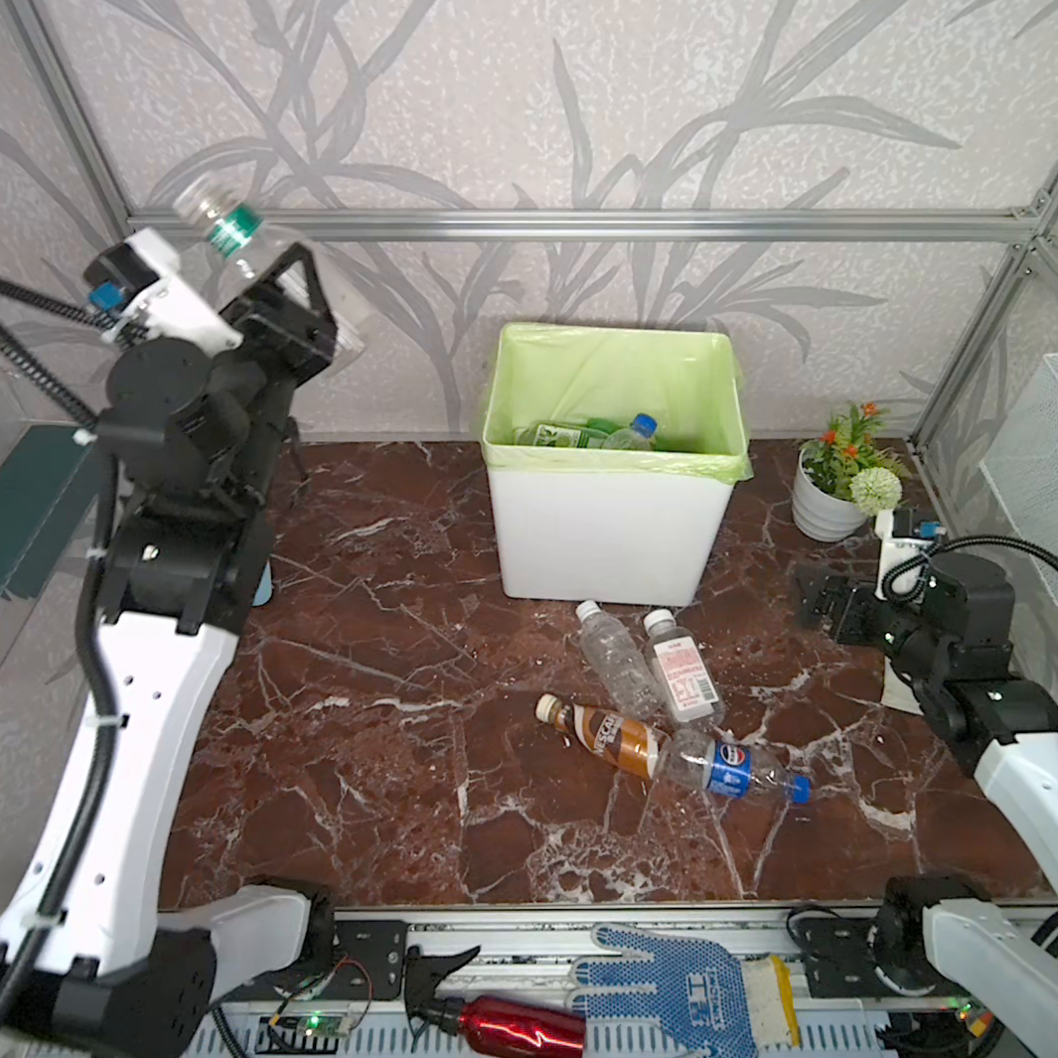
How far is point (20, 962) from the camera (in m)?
0.355
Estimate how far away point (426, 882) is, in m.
0.801
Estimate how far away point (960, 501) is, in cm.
119.7
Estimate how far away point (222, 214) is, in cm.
53.4
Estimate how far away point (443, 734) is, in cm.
91.1
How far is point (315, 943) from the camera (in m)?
0.663
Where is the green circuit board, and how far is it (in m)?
(301, 1035), 0.730 m
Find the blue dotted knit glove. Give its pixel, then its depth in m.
(699, 990), 0.726 m
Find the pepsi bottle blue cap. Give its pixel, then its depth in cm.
(712, 766), 82.9 cm
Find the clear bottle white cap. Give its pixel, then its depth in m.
(626, 674), 0.959 m
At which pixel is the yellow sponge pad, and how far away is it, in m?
(772, 985), 0.730 m
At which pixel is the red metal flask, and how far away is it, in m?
(553, 1038), 0.670 m
